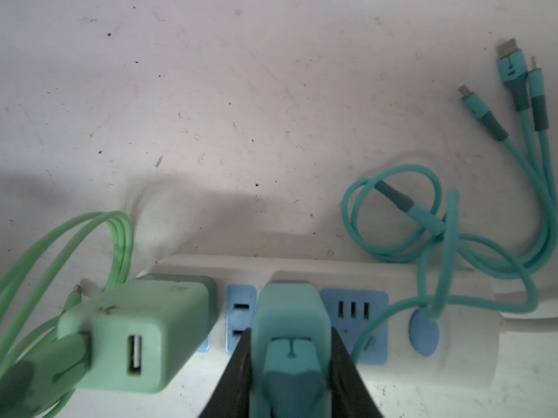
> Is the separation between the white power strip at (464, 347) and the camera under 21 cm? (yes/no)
Yes
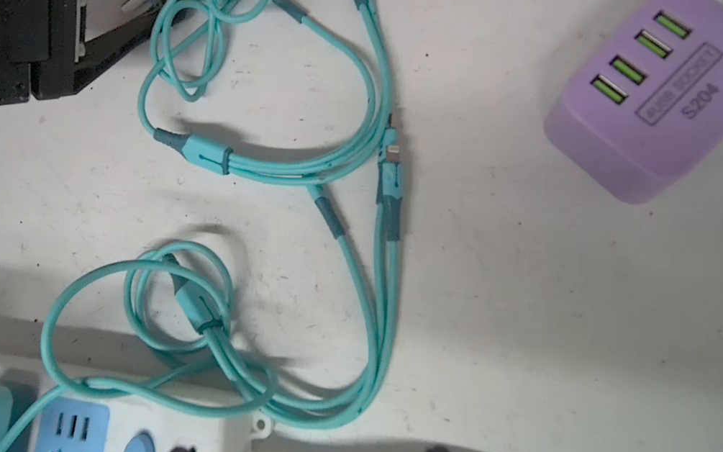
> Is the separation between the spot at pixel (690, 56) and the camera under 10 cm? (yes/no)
No
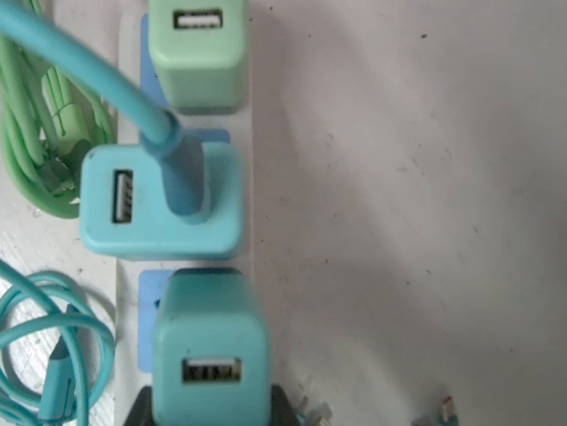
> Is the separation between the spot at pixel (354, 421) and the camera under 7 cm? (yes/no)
No
